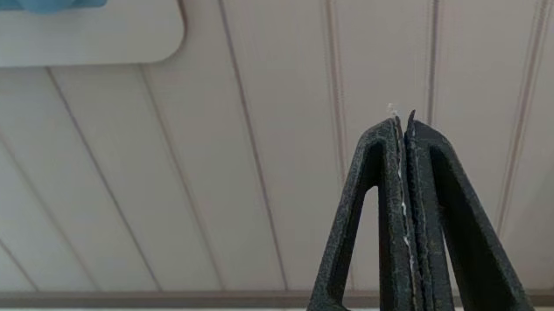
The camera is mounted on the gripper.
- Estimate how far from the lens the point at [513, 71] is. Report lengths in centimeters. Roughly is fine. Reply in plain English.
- Relative to the camera, the point at [513, 71] sits at a depth of 70 cm.
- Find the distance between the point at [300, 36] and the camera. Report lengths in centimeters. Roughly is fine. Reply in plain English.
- Relative to the camera, the point at [300, 36] sits at a depth of 70 cm.
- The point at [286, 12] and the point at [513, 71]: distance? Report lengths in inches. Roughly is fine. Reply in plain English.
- The point at [286, 12] and the point at [513, 71] are 12 in apart.
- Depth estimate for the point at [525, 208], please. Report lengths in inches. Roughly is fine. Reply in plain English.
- From the lens, the point at [525, 208] is about 34 in away.
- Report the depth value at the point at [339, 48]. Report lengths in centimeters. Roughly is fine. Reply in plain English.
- The point at [339, 48] lies at roughly 70 cm from the camera.
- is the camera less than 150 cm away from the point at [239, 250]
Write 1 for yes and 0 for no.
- 1
